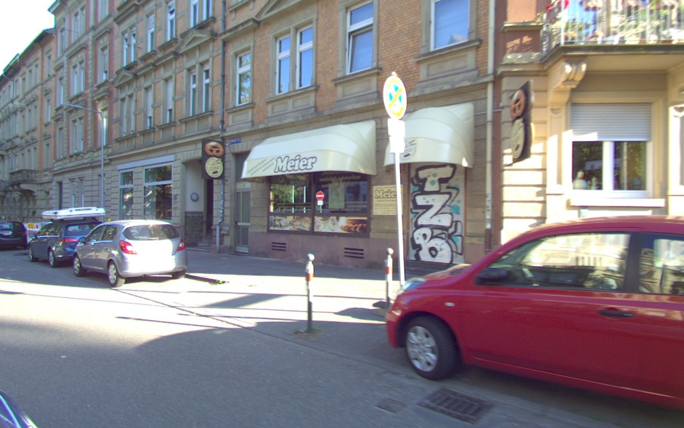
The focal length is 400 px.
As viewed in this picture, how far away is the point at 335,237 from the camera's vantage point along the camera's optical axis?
1132 centimetres

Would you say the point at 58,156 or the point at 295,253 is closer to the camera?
the point at 295,253

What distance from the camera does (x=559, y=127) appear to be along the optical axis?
8.38m

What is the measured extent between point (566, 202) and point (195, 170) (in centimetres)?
1467

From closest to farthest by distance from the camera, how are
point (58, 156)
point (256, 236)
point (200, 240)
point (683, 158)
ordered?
point (683, 158)
point (256, 236)
point (200, 240)
point (58, 156)

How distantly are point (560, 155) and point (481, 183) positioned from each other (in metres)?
1.59

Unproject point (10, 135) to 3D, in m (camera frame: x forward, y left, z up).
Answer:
(38.80, 33.20, 7.64)

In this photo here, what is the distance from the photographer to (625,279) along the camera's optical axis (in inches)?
128

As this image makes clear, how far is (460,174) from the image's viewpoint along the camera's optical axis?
919 centimetres

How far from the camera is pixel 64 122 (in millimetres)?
26877

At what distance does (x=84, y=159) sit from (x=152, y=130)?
359 inches

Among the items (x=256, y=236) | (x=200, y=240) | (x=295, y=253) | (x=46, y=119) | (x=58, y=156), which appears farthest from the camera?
(x=46, y=119)

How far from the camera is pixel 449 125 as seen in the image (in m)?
8.41

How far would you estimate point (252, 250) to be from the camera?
45.1 ft

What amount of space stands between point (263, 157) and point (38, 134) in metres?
29.8

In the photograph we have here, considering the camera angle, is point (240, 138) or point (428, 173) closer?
point (428, 173)

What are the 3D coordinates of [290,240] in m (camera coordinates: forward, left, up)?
(12.53, 1.62, -0.80)

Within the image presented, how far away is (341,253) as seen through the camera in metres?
11.2

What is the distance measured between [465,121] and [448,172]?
1189mm

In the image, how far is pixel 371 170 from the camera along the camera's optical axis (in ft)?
34.2

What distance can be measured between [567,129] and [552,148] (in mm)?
473

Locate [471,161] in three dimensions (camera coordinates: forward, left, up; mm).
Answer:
(8746, -2782, 1098)
